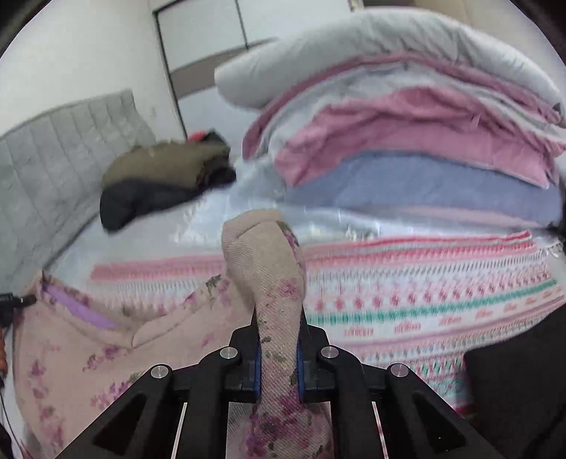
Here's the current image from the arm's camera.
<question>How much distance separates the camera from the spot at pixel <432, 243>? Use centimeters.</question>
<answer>37.5 centimeters.</answer>
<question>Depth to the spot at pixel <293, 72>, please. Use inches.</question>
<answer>15.1 inches.</answer>
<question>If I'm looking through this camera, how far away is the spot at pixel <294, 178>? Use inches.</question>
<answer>18.0 inches.</answer>
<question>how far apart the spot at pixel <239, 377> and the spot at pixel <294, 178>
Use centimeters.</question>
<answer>42.4 centimeters.</answer>
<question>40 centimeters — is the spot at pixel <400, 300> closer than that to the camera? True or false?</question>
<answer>True.</answer>
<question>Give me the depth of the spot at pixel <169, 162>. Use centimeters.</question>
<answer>68.1 centimeters.</answer>
